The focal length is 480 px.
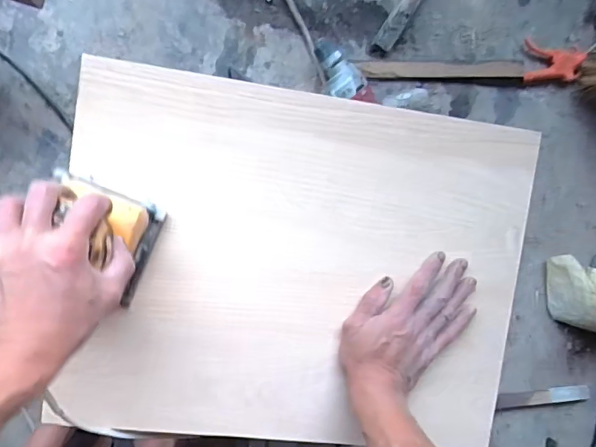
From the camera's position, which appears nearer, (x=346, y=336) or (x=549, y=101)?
(x=346, y=336)

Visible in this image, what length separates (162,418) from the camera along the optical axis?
1.704ft

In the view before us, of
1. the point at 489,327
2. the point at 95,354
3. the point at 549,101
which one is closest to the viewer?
the point at 95,354

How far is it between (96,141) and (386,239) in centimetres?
32.1

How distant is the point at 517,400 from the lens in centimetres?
98.3

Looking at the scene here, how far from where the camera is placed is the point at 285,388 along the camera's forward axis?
0.531 m

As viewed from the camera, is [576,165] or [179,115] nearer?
[179,115]

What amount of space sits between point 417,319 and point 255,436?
0.735 feet

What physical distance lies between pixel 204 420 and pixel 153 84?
0.367 metres

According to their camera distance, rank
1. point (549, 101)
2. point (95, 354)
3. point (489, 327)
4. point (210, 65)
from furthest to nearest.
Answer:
point (549, 101) → point (210, 65) → point (489, 327) → point (95, 354)

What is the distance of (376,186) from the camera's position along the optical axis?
0.530 metres

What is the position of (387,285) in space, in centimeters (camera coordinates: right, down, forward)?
(9.8, 6.8, 52.5)

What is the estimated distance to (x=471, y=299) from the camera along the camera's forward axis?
21.55 inches

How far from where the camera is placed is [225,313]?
1.709ft

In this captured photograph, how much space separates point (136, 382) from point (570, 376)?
0.851 m

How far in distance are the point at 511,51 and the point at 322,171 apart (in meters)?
0.626

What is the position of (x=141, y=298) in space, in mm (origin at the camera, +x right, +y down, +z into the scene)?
(-165, 78, 502)

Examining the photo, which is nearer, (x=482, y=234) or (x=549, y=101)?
(x=482, y=234)

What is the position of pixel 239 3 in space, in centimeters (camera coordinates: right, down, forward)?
(-10.7, -40.0, 86.9)

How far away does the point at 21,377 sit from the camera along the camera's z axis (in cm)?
30.4

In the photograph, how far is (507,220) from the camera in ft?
1.807

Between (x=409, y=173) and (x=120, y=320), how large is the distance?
34.8 centimetres

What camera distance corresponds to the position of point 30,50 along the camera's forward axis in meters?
0.821
